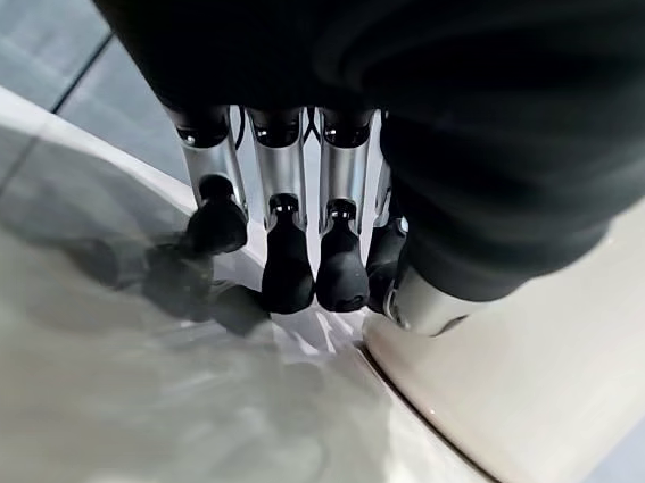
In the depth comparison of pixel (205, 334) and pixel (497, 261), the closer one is pixel (497, 261).
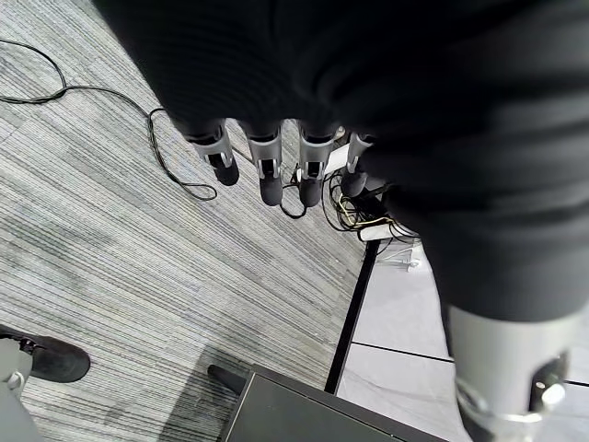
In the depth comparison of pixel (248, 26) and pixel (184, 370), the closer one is pixel (248, 26).
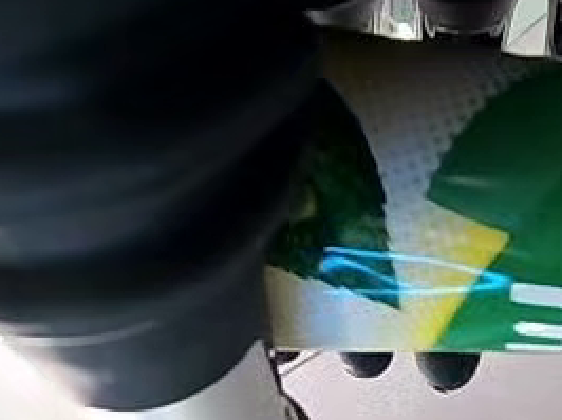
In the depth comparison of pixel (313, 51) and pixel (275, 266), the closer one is pixel (313, 51).
